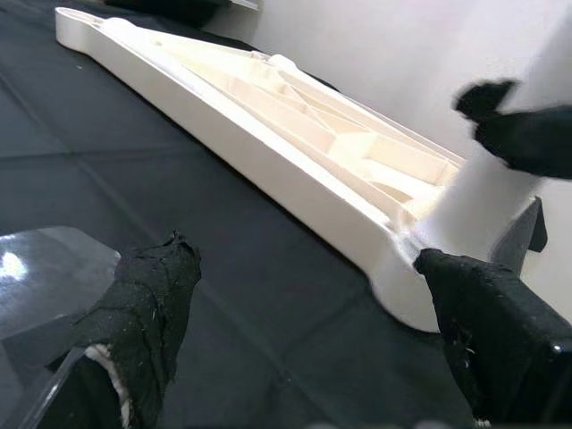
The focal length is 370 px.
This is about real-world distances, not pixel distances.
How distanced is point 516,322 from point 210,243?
0.151 meters

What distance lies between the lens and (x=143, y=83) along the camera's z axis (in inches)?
12.66

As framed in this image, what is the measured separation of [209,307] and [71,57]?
0.329 meters

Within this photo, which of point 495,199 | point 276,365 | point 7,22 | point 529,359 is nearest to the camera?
point 529,359

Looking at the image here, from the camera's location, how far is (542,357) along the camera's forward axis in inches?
2.40

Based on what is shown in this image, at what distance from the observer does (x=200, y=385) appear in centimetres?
12.3

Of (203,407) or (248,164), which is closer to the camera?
(203,407)

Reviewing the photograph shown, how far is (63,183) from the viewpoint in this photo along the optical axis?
18.8 cm

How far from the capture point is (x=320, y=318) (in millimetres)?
172

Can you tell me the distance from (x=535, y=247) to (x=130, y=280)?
72.8cm

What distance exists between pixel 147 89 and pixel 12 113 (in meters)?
0.114

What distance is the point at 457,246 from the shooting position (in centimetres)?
19.1

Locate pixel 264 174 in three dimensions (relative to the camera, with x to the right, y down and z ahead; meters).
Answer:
(-0.019, -0.027, 0.257)

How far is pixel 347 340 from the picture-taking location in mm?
166

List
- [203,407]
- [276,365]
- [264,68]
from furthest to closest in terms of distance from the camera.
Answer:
[264,68]
[276,365]
[203,407]

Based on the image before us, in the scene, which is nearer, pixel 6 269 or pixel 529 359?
pixel 529 359

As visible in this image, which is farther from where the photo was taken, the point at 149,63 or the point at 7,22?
the point at 7,22

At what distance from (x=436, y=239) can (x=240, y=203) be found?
0.398 feet

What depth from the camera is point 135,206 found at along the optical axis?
19.4cm

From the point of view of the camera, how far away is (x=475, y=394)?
72 millimetres

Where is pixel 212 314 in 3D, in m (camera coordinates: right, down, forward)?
(-0.033, 0.042, 0.151)

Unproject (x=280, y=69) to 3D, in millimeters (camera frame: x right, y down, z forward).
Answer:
(-16, -201, 509)
